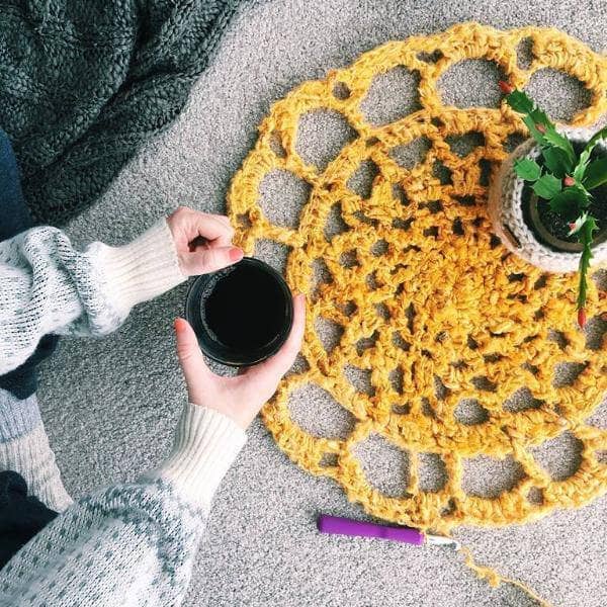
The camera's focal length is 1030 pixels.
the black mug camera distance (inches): 34.5
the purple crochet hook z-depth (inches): 37.3
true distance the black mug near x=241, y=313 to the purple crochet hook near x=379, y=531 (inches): 9.7
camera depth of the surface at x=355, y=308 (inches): 37.2
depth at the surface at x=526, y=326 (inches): 36.6
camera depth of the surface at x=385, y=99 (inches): 37.4
